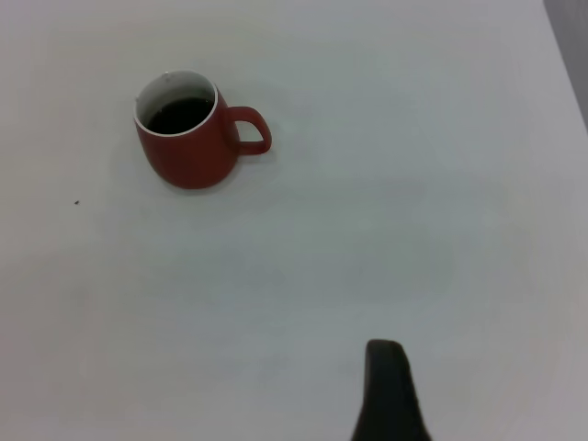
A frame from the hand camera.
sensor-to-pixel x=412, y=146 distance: 59.0 cm
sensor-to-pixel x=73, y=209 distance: 57.8 cm
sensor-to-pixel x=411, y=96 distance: 62.3 cm
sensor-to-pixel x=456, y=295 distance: 50.6 cm
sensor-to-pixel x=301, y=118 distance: 61.7 cm
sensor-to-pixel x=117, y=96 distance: 64.8 cm
